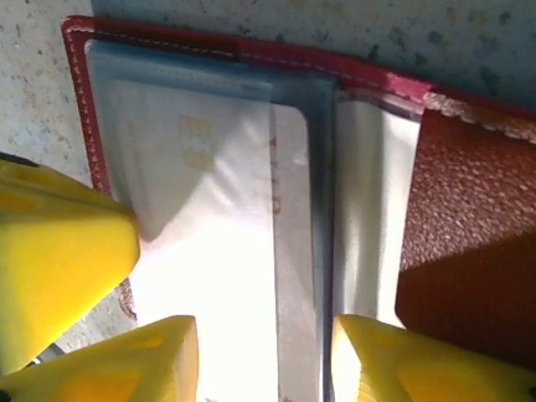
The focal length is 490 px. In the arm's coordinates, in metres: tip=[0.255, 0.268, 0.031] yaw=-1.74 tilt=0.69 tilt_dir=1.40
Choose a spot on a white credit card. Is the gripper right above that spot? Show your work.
White credit card: pixel (217, 264)
Spot straight below the gripper: (300, 305)
Error right in the image ~ -0.022 m
Error up in the image ~ 0.000 m
Image right, in the arm's axes = (cos(yaw), sin(yaw)) = (cos(-1.74), sin(-1.74)) = (-0.168, -0.986)
Image up, in the arm's axes = (-sin(yaw), cos(yaw)) = (0.986, -0.168)
Move = error right * image right + error up * image up = -0.022 * (-0.168, -0.986) + 0.000 * (0.986, -0.168) = (0.004, 0.022) m
Goal = tip + move = (0.255, 0.268) + (0.004, 0.022) = (0.259, 0.290) m
Length of the move = sqrt(0.004**2 + 0.022**2) = 0.022 m
Lined up (within 0.02 m)? 0.022 >= 0.02, so no
